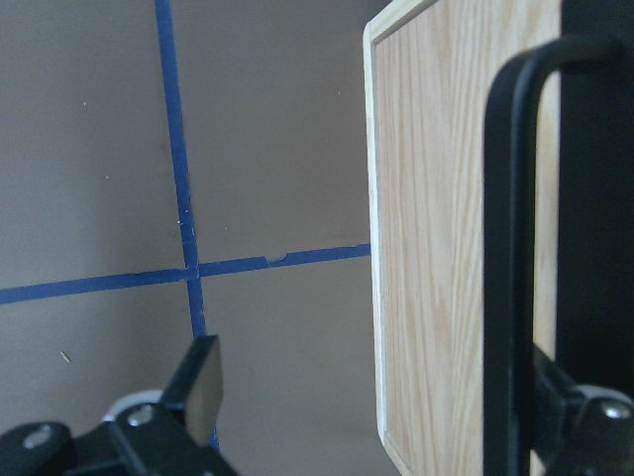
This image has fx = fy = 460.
distance camera to the handle at x=507, y=298 - 12.3 cm.
direct distance point x=348, y=230–the handle at x=507, y=298 - 23.5 cm.
point x=306, y=404 depth (from camera) - 36.9 cm.
true distance point x=347, y=170 to point x=163, y=31 - 15.6 cm.
depth at point x=347, y=170 - 34.8 cm.
point x=348, y=230 depth - 35.5 cm.
